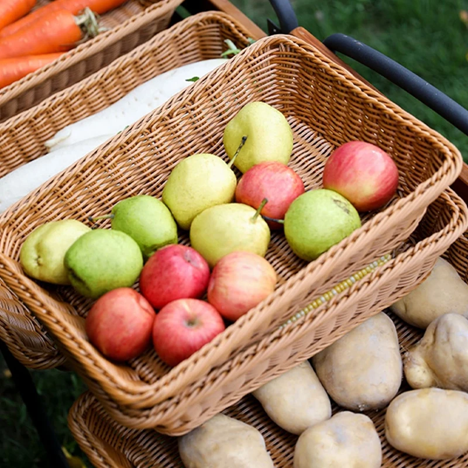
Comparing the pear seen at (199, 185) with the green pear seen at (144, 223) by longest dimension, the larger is the pear.
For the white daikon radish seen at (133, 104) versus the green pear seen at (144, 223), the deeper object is the white daikon radish.
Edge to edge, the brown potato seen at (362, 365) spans 3 in.
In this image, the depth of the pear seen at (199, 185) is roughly 38 in.
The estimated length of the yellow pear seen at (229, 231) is 3 in.
